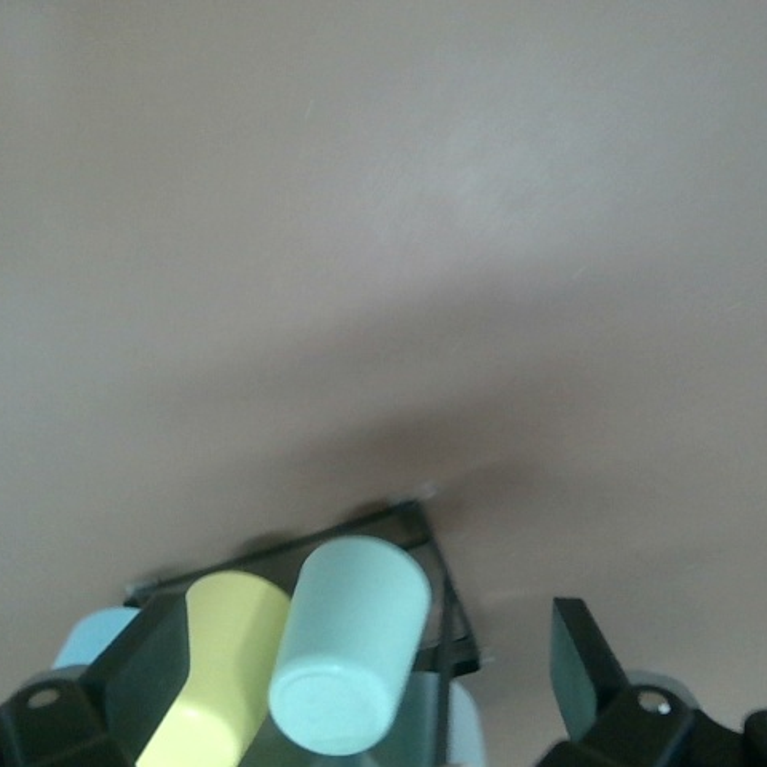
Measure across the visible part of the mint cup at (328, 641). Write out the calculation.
Actual span ≈ 6.2 cm
Endpoints: (282, 628), (413, 665)
Apparent span = √((413 − 282)² + (665 − 628)²) = 136 px
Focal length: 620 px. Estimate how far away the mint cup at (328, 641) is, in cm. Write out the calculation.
Depth = focal length × actual span ÷ apparent span = 620 × 6.2 ÷ 136 = 28.3 cm
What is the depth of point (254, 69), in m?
0.367
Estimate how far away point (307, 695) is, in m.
0.257
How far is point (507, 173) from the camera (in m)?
0.371
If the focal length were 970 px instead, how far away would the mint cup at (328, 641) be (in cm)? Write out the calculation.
Depth = focal length × actual span ÷ apparent span = 970 × 6.2 ÷ 136 = 44.2 cm
